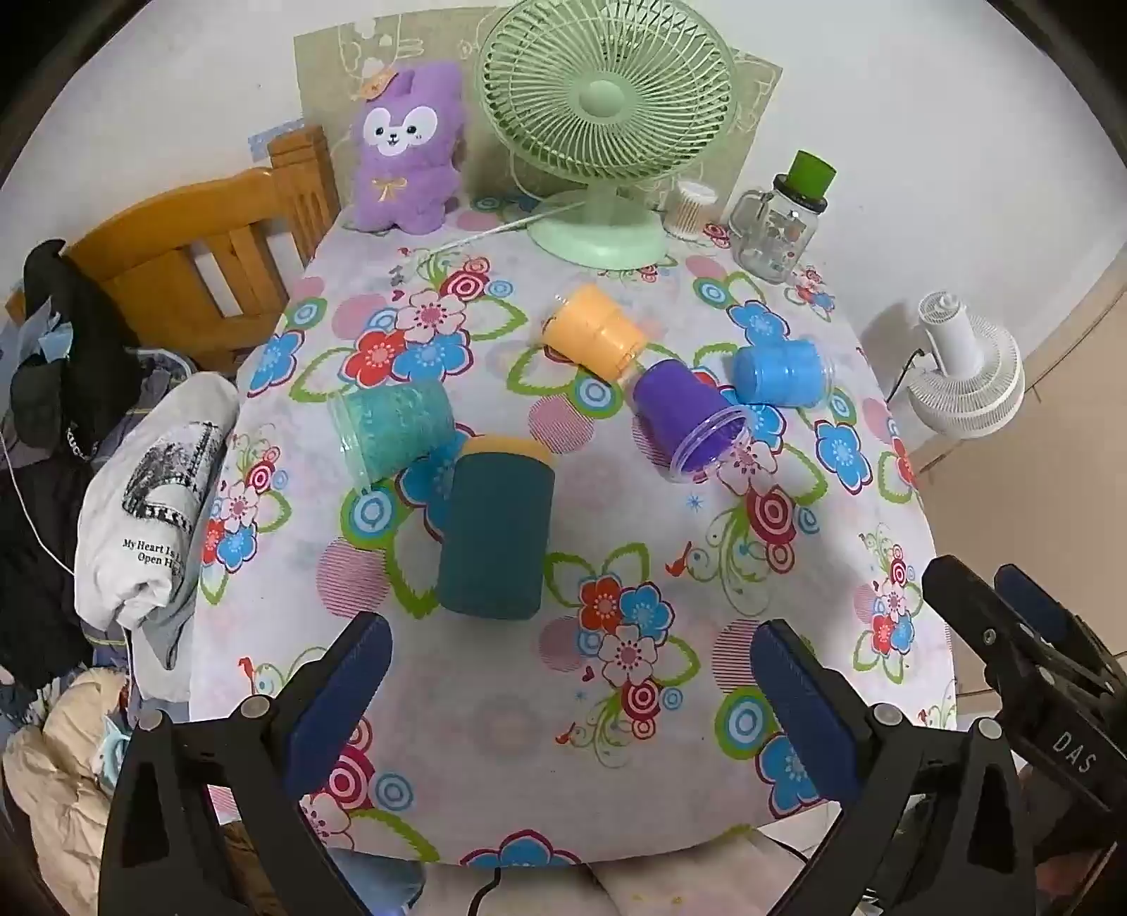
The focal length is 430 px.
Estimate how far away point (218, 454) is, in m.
0.440
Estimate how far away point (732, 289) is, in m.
0.461
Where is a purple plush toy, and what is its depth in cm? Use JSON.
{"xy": [420, 186], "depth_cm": 38.2}
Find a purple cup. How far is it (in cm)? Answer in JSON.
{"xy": [690, 418], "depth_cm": 29.2}
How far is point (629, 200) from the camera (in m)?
0.486
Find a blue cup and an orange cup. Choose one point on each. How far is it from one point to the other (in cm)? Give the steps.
Blue cup: at (788, 373), depth ≈ 33.5 cm
Orange cup: at (592, 332), depth ≈ 32.5 cm
Offset across the image ≈ 17.5 cm
Depth offset = 33.5 - 32.5 = 1.0 cm
Straight-line distance = sqrt(offset across the image^2 + depth offset^2) = sqrt(17.5^2 + 1.0^2) = 17.5 cm
